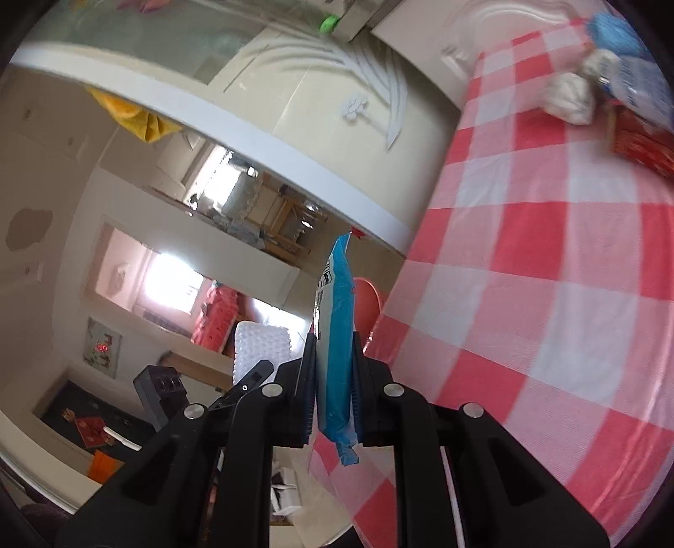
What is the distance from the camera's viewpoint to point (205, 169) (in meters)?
4.33

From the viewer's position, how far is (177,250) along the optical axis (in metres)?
2.01

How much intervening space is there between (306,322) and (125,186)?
6.550 feet

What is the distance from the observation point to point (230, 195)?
6.578ft

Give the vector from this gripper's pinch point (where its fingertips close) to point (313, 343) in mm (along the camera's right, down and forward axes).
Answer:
(-10, -6, -16)

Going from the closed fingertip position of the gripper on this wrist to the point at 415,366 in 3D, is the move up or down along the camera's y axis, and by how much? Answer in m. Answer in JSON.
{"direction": "down", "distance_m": 0.034}

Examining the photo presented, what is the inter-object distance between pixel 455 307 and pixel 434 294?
27 mm

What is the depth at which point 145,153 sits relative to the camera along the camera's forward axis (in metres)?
2.51

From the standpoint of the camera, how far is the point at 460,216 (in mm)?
202

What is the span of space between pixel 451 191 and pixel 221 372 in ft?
8.37

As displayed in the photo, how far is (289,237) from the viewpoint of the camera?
2.53 m

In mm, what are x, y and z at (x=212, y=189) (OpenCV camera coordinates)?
(-2234, -1585, 4243)

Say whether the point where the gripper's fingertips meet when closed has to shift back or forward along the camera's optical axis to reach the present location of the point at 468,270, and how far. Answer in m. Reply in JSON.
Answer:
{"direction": "forward", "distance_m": 0.046}

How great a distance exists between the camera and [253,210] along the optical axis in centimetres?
210.7

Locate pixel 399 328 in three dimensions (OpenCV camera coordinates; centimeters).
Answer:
(5.8, 4.7, 21.7)

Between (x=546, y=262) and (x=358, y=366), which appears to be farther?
(x=546, y=262)

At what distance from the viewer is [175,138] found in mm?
3182

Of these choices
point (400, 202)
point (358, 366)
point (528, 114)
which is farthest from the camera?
point (400, 202)

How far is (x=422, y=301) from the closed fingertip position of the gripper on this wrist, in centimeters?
10.7

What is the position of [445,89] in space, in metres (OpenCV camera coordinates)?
(0.216, -0.357, 0.370)

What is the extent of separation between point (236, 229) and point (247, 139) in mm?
2113

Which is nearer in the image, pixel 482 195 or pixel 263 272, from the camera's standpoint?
pixel 482 195

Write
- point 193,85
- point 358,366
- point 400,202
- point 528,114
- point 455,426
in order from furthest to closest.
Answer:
point 400,202, point 193,85, point 528,114, point 358,366, point 455,426

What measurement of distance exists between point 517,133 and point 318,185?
0.29 metres

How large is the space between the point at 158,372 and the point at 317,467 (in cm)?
20.7

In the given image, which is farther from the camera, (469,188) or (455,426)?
(469,188)

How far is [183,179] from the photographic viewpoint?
4.17 meters
